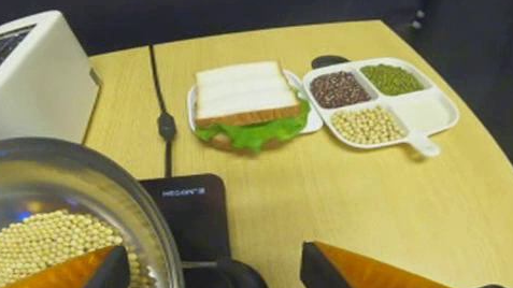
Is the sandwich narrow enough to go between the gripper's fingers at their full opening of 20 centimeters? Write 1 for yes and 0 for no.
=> 1
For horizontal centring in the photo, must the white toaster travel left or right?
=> right
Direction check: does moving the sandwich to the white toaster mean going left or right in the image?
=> left
